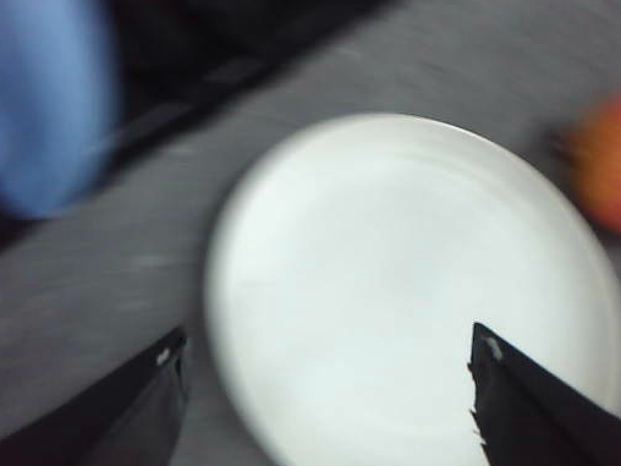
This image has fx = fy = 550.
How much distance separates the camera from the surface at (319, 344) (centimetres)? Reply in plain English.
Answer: The distance between the lens and the surface at (319, 344) is 28.2 cm.
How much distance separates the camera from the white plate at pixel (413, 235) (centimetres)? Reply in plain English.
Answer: The distance between the lens and the white plate at pixel (413, 235) is 31.1 cm.
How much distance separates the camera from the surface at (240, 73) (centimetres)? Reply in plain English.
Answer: The distance between the lens and the surface at (240, 73) is 31.0 cm.
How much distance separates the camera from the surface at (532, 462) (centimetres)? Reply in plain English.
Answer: The distance between the lens and the surface at (532, 462) is 9.5 cm.
